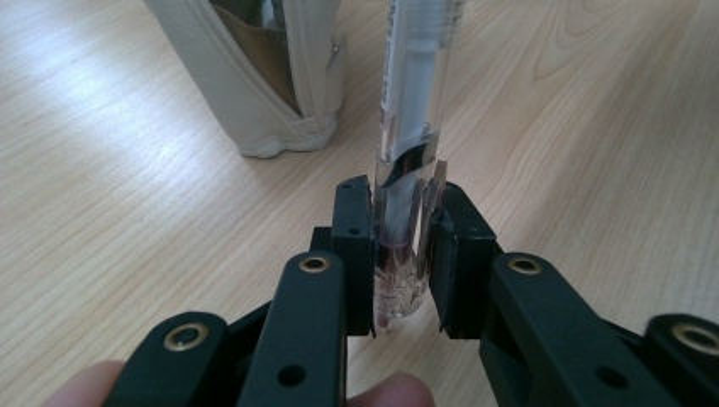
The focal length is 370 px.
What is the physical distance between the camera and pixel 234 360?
0.063 metres

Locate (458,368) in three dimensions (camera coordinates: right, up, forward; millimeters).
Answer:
(29, -48, 106)

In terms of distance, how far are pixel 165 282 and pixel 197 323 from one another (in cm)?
8.7

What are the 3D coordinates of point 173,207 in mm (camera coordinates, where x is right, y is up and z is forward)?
(-79, -2, 155)

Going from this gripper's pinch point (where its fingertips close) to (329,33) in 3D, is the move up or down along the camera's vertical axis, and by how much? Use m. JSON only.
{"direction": "up", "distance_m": 0.061}

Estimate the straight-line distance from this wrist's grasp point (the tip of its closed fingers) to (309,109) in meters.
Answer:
0.061

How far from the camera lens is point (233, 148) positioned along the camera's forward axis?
0.175 m

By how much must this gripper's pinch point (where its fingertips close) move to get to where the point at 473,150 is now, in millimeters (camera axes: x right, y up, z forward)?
(39, 25, 45)

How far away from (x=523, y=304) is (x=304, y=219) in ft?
0.318

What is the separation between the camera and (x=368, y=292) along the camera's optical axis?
0.076m

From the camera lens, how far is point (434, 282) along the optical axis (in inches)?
3.41

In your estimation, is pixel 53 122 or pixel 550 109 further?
pixel 53 122

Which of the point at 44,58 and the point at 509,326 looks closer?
the point at 509,326

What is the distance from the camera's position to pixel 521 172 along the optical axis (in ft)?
0.481

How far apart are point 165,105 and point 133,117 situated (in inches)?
0.70

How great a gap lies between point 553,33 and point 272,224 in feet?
0.607

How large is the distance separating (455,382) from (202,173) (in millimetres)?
133

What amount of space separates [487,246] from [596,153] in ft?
0.348

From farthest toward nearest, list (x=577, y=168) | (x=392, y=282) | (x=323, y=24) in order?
(x=577, y=168) → (x=323, y=24) → (x=392, y=282)

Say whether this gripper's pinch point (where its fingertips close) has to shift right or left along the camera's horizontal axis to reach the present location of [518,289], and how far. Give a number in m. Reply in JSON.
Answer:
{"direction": "right", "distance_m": 0.018}

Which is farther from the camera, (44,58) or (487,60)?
(44,58)

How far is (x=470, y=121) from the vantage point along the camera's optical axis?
16.8 centimetres

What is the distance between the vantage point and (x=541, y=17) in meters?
0.214

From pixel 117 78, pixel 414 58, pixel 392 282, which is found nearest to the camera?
pixel 414 58

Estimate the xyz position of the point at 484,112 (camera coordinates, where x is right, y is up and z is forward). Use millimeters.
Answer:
(57, 42, 170)

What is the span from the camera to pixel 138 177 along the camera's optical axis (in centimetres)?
17.0

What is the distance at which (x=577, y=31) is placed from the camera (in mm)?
201
